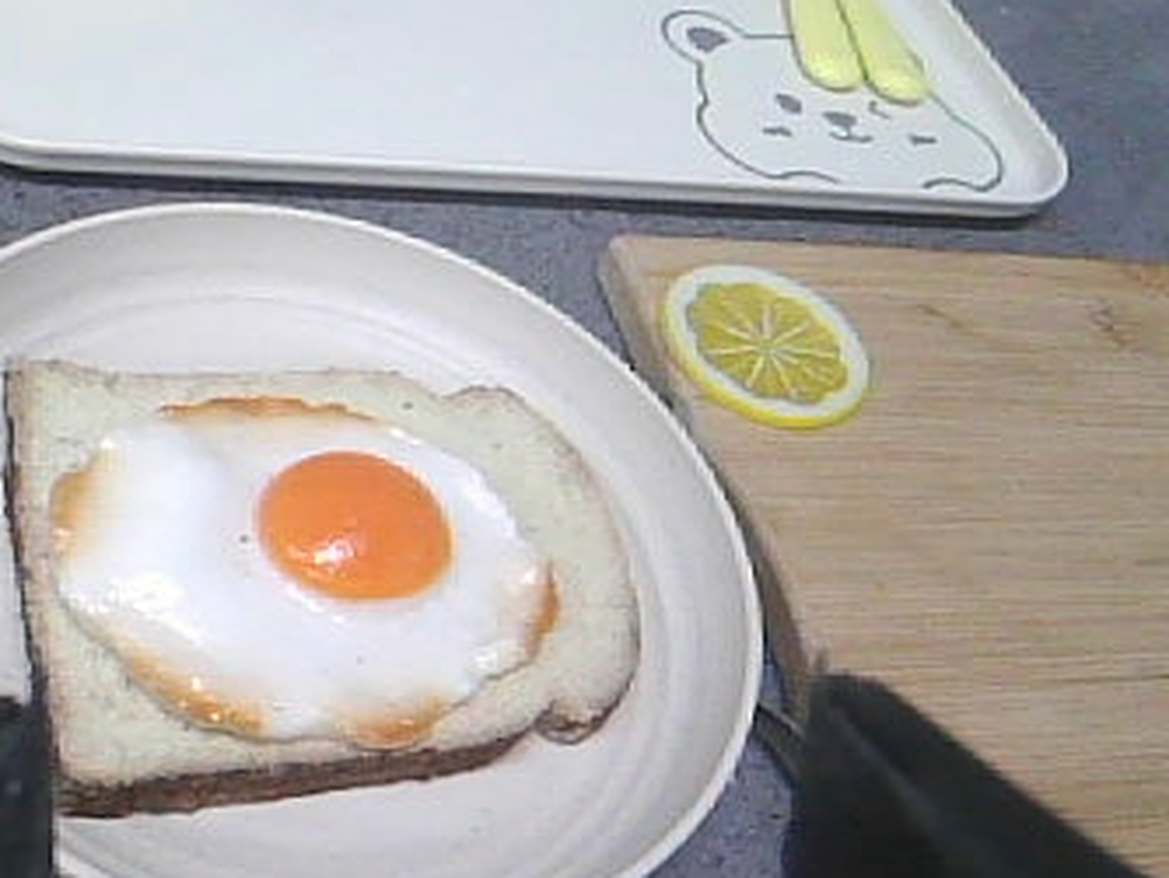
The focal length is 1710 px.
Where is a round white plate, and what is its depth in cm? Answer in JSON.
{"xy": [477, 858], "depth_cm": 33.3}
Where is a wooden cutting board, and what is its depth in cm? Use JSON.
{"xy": [1132, 515], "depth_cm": 44.8}
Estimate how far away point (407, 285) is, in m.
0.43
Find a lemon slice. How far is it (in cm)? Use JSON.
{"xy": [750, 334], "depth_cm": 45.4}
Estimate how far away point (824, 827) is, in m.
0.11
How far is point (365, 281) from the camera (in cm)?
42.6
